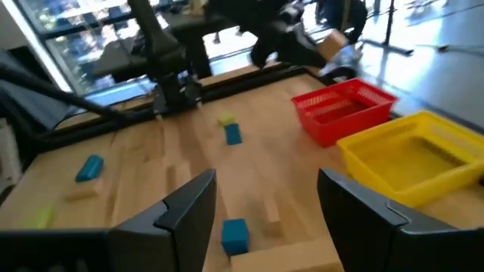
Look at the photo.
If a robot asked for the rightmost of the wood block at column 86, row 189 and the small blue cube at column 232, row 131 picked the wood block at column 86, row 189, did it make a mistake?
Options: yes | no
yes
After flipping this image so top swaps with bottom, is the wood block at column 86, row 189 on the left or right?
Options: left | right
left
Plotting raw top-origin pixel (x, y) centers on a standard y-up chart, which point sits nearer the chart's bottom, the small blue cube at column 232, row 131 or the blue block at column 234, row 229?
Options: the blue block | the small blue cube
the small blue cube
